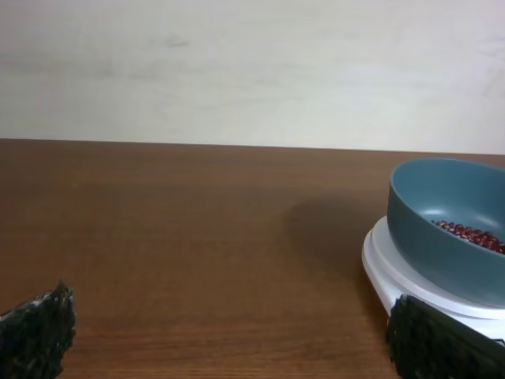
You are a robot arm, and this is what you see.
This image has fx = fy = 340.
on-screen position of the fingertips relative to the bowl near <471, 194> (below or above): below
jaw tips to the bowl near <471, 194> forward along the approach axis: 25.5 cm
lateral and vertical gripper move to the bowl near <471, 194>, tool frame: right: 25.2 cm / down: 9.3 cm
